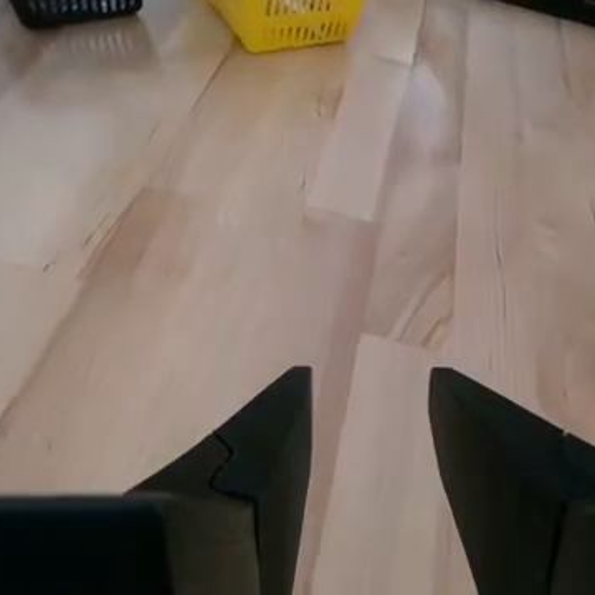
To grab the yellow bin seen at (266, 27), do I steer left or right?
Left
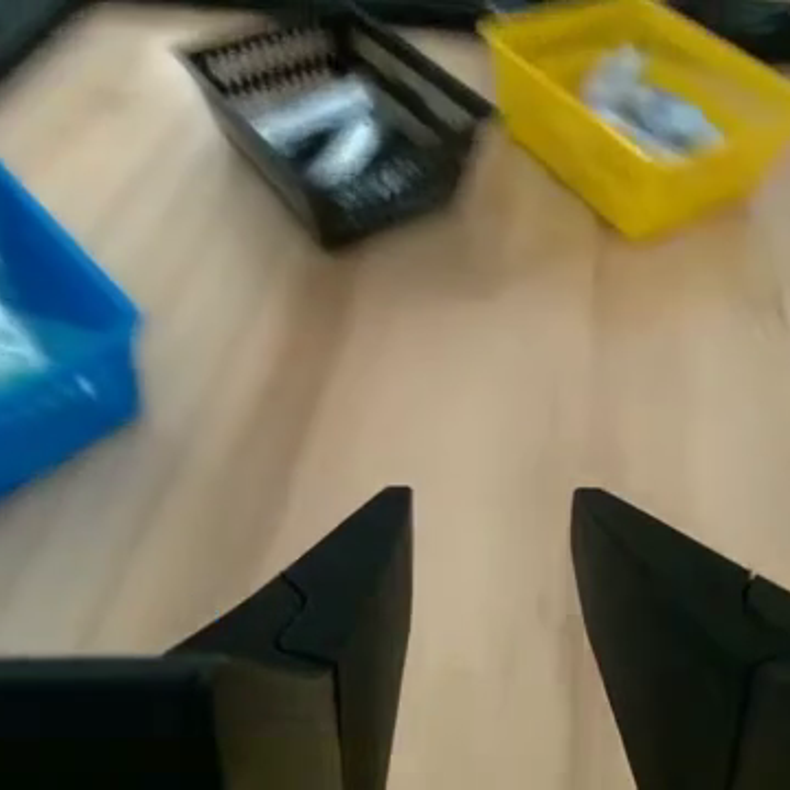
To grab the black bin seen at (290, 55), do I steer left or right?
Left
